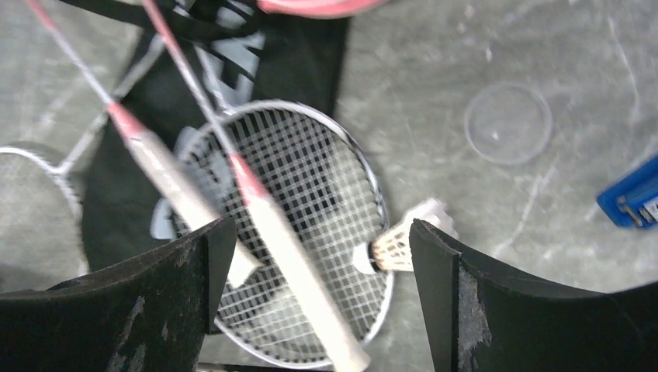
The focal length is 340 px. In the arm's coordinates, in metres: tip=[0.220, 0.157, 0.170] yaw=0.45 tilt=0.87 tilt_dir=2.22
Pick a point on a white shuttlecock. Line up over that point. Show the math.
White shuttlecock: pixel (382, 255)
Going straight down, the gripper lands at: (370, 200)
Gap right in the image ≈ 0.015 m
Gap up in the image ≈ -0.040 m
Image right, in the arm's axes = (cos(yaw), sin(yaw)) = (cos(0.45), sin(0.45)) = (0.900, 0.435)
Image up, in the arm's axes = (-sin(yaw), cos(yaw)) = (-0.435, 0.900)
Move = gap right · image right + gap up · image up = 0.015 · (0.900, 0.435) + (-0.040) · (-0.435, 0.900) = (0.031, -0.029) m
New position = tip + move = (0.220, 0.157) + (0.031, -0.029) = (0.251, 0.128) m
Length of the move = √(0.031² + (-0.029)²) = 0.042 m
Lined up already (within 0.02 m)? 0.042 ≥ 0.02, so no
